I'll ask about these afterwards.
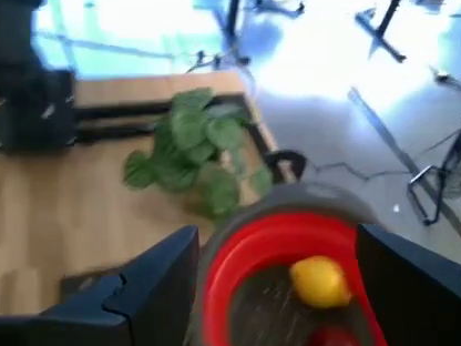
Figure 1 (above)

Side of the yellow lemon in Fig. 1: right.
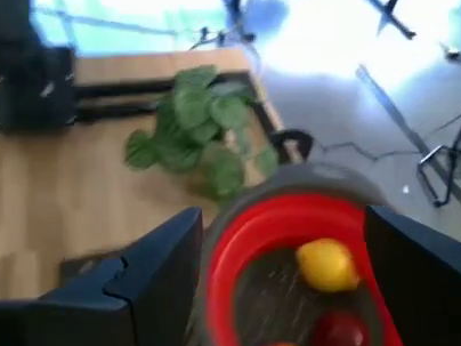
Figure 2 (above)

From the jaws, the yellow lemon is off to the right as seen in the photo.
